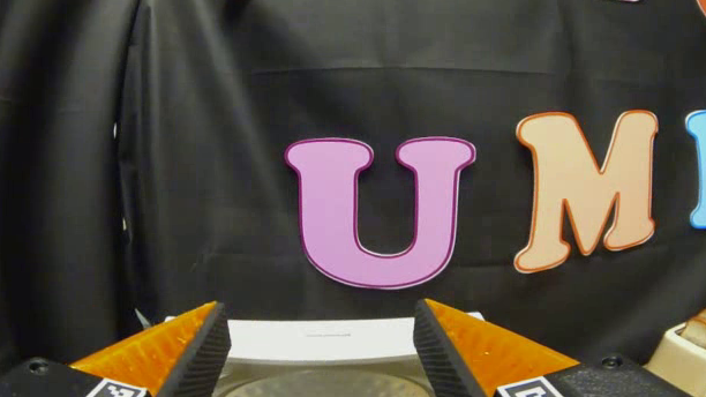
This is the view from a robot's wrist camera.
Prompt: how far is it the spot at pixel (318, 241) to the spot at pixel (420, 181)
[centimetres] Reply in plain English.
Response: roughly 20.8 centimetres

Prompt: Next, the distance between the spot at pixel (352, 60) and the spot at pixel (509, 261). [centimetres] Reply in plain English.
Response: My estimate is 48.7 centimetres.

Prompt: I need the actual distance from the spot at pixel (445, 72) to the spot at pixel (45, 165), not the on-screen one. [centimetres] Reply in plain English.
Response: 67.1 centimetres or so.

Prompt: How far back from the lens is the spot at pixel (318, 241) (centimetres)? Reply in plain English.
Response: Maybe 63.4 centimetres.

